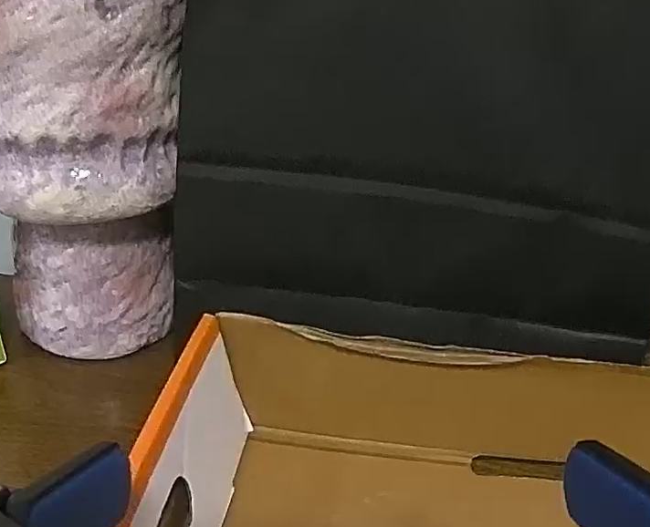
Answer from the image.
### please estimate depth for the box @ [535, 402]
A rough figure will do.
12 in

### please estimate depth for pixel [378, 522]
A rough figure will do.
12 in

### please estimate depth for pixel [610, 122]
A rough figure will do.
11 in

